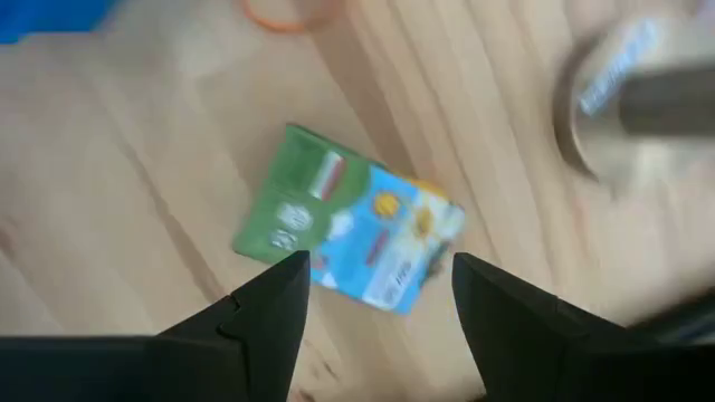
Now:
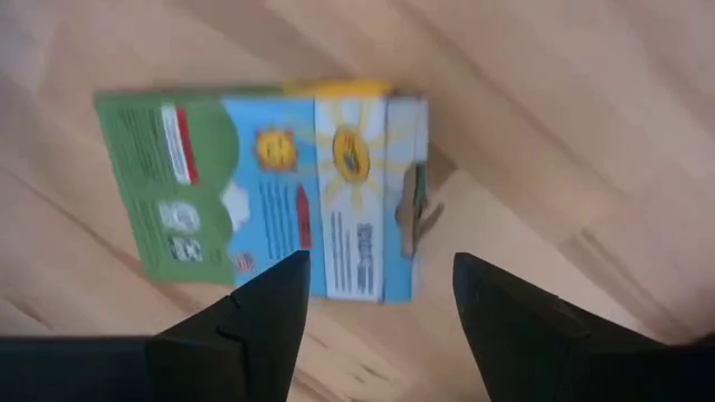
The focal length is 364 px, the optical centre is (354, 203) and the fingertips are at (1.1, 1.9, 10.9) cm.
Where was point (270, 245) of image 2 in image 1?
[347, 256]
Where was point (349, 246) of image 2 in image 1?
[393, 272]
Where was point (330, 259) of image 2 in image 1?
[378, 277]
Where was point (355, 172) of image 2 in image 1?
[420, 233]
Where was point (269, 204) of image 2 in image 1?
[362, 232]
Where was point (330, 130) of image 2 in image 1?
[420, 206]
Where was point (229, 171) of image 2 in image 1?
[349, 203]
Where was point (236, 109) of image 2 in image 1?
[375, 173]
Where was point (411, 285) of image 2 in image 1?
[412, 307]
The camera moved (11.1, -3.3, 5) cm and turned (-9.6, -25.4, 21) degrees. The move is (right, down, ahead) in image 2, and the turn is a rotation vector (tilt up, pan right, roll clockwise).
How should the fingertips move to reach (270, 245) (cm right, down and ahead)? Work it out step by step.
Same point in image 1: (347, 256)
Lens distortion: small
Corrected for the turn = (347, 256) rotated by (9.6, 25.4, -21) degrees = (525, 164)
Shift in x = 525 - 270 = 255 px
Pixels from centre = 525 - 354 = 171 px
Depth = (focal length * move right - pixels from centre * move ahead) / shift = (364 * 11.1 - 171 * 5) / 255 = (4040.4 - 855) / 255 = 3185.4 / 255 = 12.5 cm
Right of the camera = (x - centre x) * depth / focal length = (270 - 354) * 12.5 / 364 = -2.9 cm
Down from the camera = (y - centre y) * depth / focal length = (245 - 203) * 12.5 / 364 = 1.4 cm
Offset = (right, down, depth) - fingertips = (-2.9, 1.4, 12.5) - (1.1, 1.9, 10.9) = (-4.0, -0.5, 1.6) cm
Would the fingertips close on that exact spot? no
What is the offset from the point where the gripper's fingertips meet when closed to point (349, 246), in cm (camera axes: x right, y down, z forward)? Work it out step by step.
Same point in image 1: (393, 272)
Lens distortion: small
Corrected for the turn = (393, 272) rotated by (9.6, 25.4, -21) degrees = (587, 163)
Shift in x = 587 - 349 = 238 px
Pixels from centre = 587 - 354 = 233 px
Depth = (focal length * move right - pixels from centre * move ahead) / shift = (364 * 11.1 - 233 * 5) / 238 = (4040.4 - 1165) / 238 = 2875.4 / 238 = 12.1 cm
Right of the camera = (x - centre x) * depth / focal length = (349 - 354) * 12.1 / 364 = -0.2 cm
Down from the camera = (y - centre y) * depth / focal length = (246 - 203) * 12.1 / 364 = 1.4 cm
Offset = (right, down, depth) - fingertips = (-0.2, 1.4, 12.1) - (1.1, 1.9, 10.9) = (-1.3, -0.5, 1.2) cm
Would the fingertips close on that exact spot? maybe
